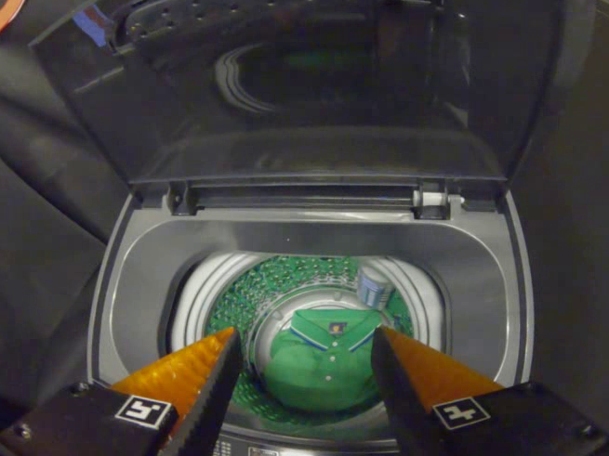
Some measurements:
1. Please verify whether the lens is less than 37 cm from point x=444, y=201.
Yes
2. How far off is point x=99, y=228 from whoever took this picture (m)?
Approximately 0.842 m
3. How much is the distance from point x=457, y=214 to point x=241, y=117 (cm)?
Approximately 16.8 cm
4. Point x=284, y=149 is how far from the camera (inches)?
Approximately 8.3 in
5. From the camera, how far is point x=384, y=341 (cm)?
Approximately 14.0 cm
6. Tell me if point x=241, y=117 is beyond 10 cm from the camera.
Yes
